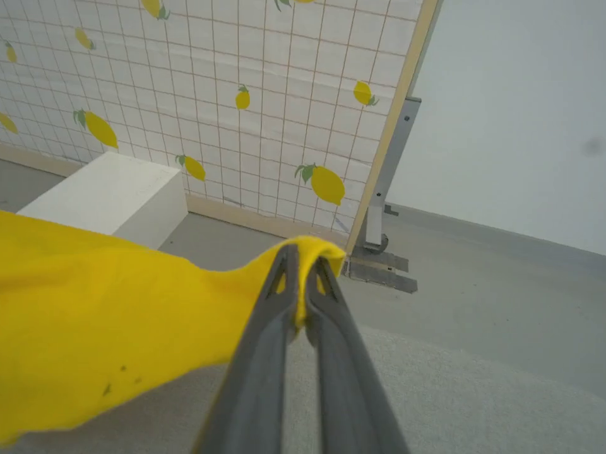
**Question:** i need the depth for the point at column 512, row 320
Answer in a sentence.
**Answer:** I'd say 73.4 centimetres.

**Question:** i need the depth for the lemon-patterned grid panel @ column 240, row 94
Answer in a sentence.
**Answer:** I'd say 62.4 centimetres.

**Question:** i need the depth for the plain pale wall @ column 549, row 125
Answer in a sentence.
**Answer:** I'd say 66.6 centimetres.

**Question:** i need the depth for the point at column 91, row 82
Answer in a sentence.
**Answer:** I'd say 68.3 centimetres.

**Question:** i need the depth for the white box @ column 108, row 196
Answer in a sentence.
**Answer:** I'd say 68.3 centimetres.

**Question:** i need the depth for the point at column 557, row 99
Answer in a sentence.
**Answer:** I'd say 63.4 centimetres.

